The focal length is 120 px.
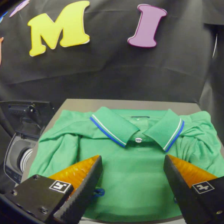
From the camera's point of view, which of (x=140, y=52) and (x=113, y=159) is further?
(x=140, y=52)

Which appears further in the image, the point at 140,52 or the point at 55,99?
the point at 55,99

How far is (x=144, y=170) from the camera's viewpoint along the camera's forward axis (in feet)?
0.446

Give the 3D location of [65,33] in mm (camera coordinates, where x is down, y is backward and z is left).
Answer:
(-417, -407, 250)

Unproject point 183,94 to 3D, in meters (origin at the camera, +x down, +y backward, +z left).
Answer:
(-0.105, -0.534, -0.366)

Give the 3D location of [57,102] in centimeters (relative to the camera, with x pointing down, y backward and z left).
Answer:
(-7.0, -74.4, 37.1)

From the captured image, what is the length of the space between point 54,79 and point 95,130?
1.911ft

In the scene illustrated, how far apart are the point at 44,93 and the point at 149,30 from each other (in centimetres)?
72.6

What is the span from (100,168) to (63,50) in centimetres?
60.0

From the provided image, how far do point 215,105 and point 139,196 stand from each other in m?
0.582

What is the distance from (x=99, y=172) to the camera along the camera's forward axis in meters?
0.128

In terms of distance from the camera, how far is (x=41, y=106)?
0.342 meters

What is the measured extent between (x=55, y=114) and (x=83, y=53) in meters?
0.401

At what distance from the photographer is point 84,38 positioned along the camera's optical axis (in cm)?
43.8

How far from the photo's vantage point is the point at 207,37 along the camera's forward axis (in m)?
0.290

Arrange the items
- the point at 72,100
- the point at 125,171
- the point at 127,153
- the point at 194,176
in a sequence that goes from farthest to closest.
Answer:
the point at 72,100 → the point at 127,153 → the point at 125,171 → the point at 194,176

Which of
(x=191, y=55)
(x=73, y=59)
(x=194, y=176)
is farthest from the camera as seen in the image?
(x=73, y=59)

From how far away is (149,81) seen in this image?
1.907ft

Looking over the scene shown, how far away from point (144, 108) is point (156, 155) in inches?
5.27

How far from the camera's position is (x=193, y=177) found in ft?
0.244

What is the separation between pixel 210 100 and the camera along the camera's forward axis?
0.444 metres

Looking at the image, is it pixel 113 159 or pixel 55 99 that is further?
pixel 55 99

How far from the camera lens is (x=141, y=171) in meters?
0.135
